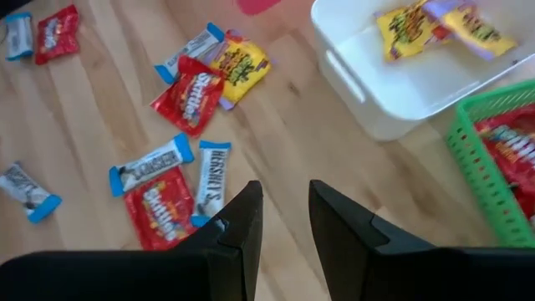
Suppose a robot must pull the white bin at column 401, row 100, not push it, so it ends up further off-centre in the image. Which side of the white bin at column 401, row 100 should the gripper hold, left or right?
Right.

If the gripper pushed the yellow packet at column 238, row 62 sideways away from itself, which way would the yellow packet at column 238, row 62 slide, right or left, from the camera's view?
Left.

